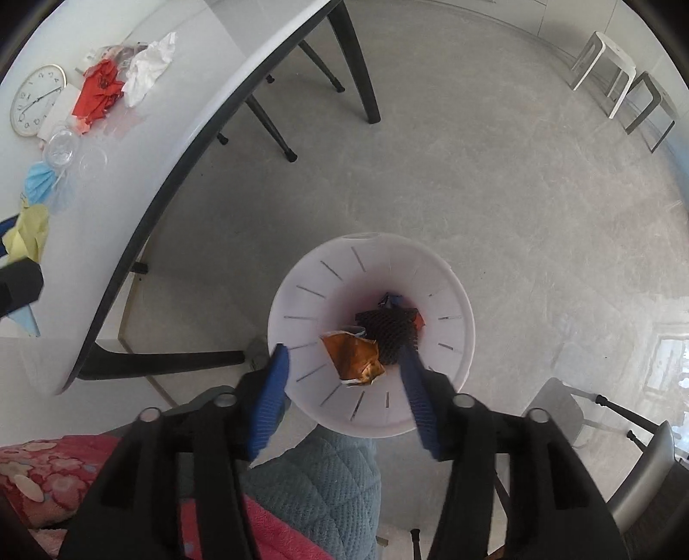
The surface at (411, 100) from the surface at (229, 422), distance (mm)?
1141 millimeters.

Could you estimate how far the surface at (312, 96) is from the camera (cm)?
93.4 centimeters.

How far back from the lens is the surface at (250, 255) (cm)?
90.5 centimeters.

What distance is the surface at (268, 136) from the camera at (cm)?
95.1 centimeters.

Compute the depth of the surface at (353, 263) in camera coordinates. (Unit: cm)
37.4 centimeters.

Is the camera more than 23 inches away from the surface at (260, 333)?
Yes.

